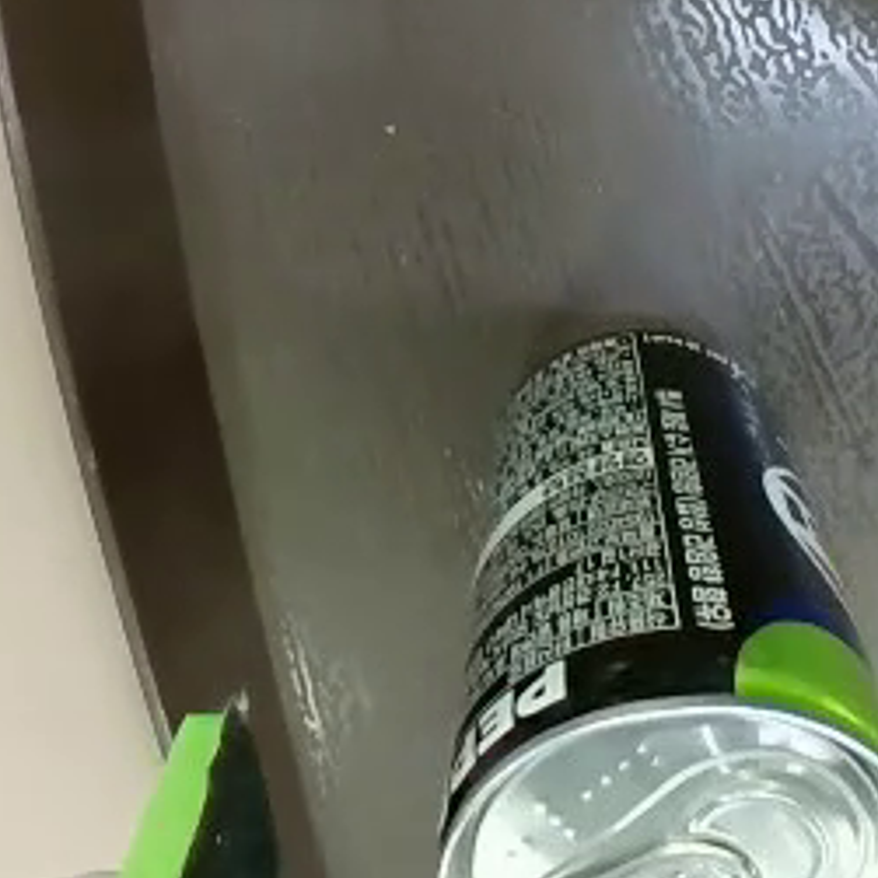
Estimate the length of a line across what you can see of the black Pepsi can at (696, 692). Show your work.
Physical span ≈ 4.5 cm
Edges: (466, 692), (876, 692)
Span in pixels = 876 − 466 = 410 px
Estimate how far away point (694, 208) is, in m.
0.222
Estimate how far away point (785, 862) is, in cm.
12.4
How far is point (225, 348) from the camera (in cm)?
22.9
